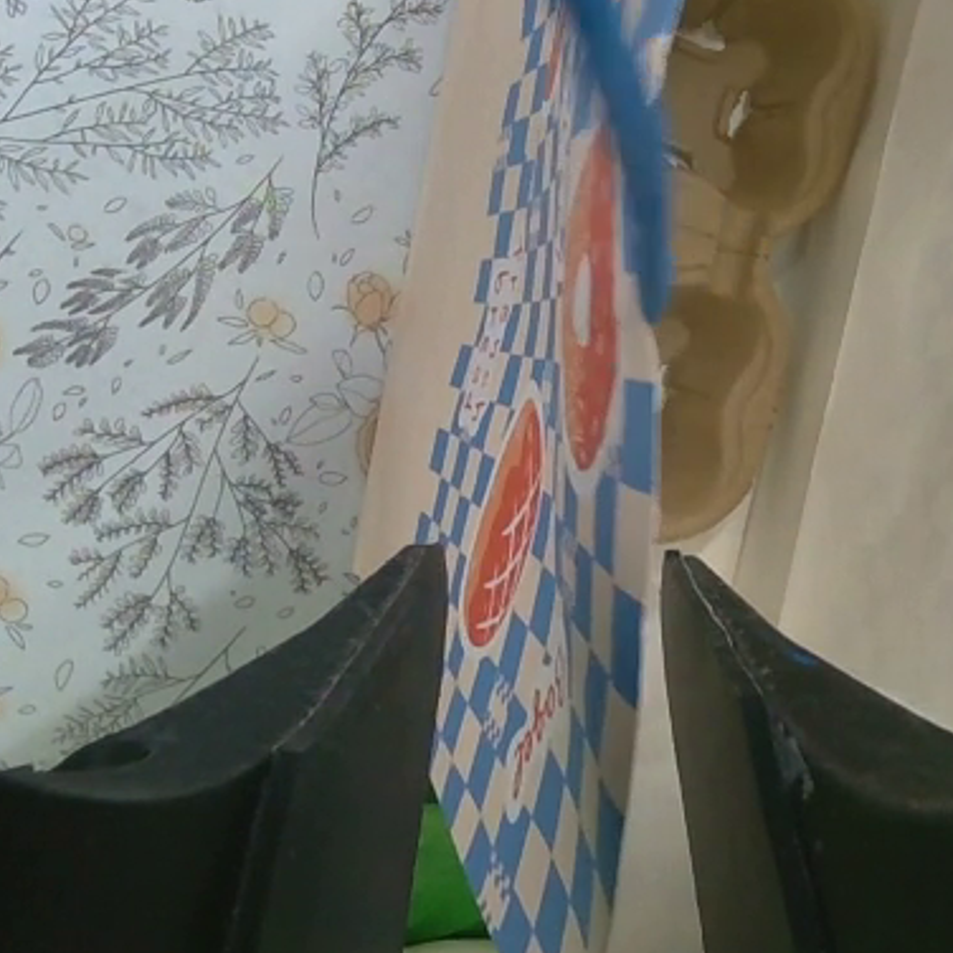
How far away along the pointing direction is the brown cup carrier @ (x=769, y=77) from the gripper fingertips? 0.241 meters
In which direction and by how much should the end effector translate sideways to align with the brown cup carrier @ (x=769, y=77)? right by 0.073 meters
